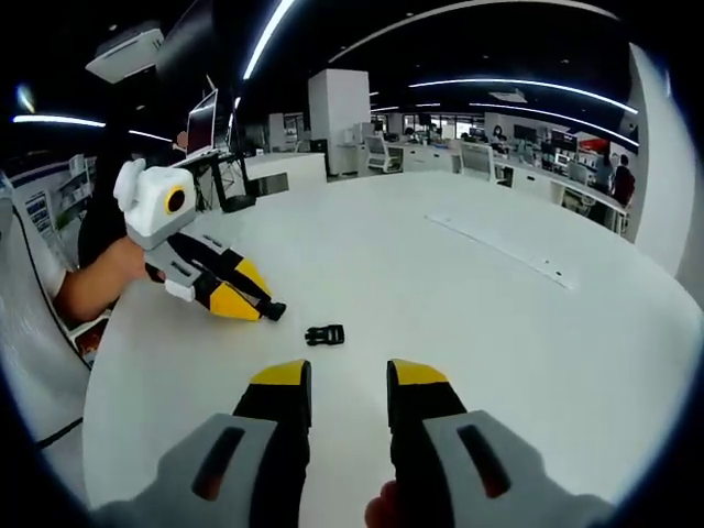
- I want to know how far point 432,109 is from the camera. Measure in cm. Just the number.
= 457.9
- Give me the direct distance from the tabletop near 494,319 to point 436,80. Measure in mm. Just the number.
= 5765
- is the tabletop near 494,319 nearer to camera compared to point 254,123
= yep
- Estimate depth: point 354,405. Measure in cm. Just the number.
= 14.0
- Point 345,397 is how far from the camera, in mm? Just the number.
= 146
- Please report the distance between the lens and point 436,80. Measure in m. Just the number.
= 3.728
